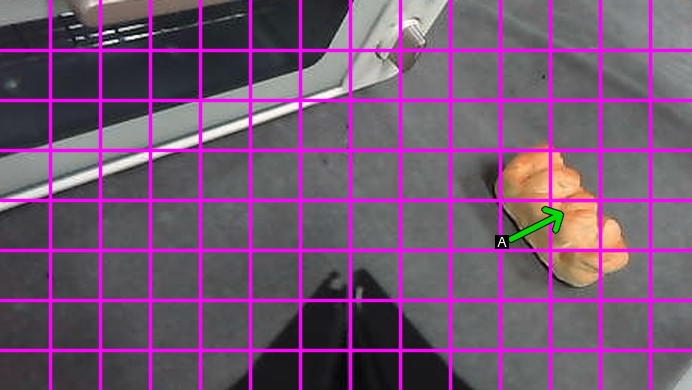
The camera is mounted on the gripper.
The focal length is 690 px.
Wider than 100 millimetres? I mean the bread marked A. No
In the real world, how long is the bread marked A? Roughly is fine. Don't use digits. One hundred three millimetres
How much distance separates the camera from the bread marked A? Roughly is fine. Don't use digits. Four hundred eighty-eight millimetres
